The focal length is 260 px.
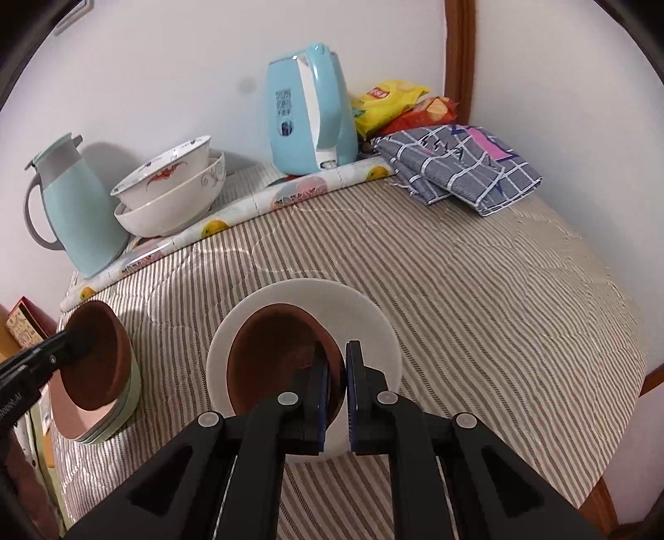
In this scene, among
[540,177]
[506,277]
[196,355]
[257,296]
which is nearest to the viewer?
[257,296]

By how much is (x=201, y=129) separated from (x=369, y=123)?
0.306 m

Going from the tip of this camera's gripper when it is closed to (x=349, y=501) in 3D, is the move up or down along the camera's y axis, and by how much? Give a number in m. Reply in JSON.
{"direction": "down", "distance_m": 0.119}

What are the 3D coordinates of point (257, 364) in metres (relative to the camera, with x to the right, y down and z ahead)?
(-0.043, 0.043, 0.126)

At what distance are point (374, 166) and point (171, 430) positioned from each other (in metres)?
0.412

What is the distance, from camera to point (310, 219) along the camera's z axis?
321mm

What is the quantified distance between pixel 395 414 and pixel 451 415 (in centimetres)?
13.4

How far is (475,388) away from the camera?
17.7 cm

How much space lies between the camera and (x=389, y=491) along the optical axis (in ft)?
0.442

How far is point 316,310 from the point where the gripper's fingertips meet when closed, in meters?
0.061

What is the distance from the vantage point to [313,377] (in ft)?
0.294

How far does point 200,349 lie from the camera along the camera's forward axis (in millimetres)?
216

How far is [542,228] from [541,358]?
0.231 meters

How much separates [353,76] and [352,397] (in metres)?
0.566

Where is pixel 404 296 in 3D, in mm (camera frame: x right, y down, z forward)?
(65, 13, 240)

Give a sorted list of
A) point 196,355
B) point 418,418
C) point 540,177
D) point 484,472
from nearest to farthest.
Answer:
1. point 484,472
2. point 418,418
3. point 196,355
4. point 540,177

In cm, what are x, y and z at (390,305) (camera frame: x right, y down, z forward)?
(5.0, 2.1, 23.5)

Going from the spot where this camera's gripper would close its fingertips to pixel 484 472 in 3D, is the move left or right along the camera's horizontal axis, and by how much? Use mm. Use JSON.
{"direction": "right", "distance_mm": 37}

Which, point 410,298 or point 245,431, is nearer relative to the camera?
point 245,431

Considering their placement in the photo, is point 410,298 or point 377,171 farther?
point 377,171

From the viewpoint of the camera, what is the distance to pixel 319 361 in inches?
3.86

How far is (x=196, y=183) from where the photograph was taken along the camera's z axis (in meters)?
0.268

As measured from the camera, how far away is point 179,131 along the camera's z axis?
1.089ft

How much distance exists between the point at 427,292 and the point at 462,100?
0.594 metres

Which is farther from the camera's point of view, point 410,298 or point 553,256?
point 553,256

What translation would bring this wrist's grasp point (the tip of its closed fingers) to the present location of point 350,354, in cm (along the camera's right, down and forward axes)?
(0.4, -0.7, -2.7)

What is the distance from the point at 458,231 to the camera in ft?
0.961
